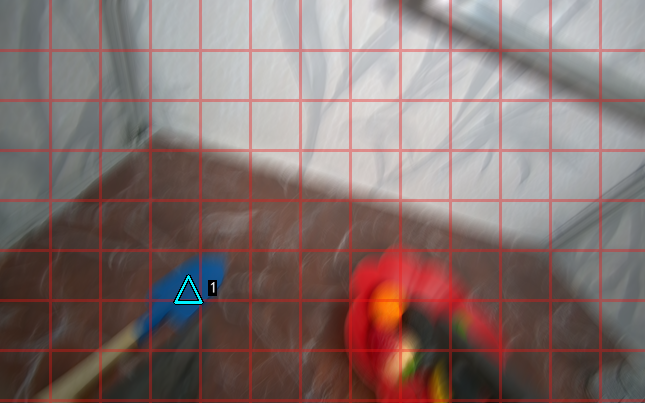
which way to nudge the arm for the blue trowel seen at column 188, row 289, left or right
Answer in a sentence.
Pretty sure it's left.
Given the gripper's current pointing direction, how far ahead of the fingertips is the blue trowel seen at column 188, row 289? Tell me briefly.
Something like 15.6 cm.
